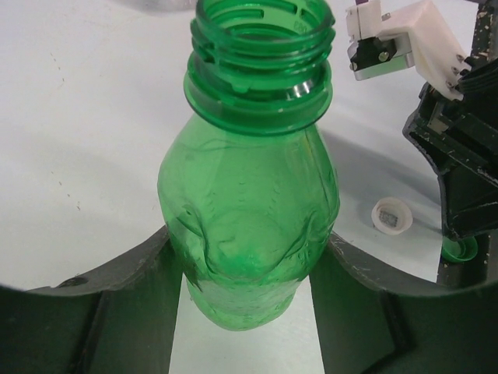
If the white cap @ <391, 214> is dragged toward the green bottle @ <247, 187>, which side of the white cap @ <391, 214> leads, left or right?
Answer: left
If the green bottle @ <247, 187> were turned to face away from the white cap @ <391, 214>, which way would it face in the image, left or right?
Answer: left
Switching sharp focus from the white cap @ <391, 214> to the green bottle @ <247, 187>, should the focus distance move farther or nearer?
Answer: nearer
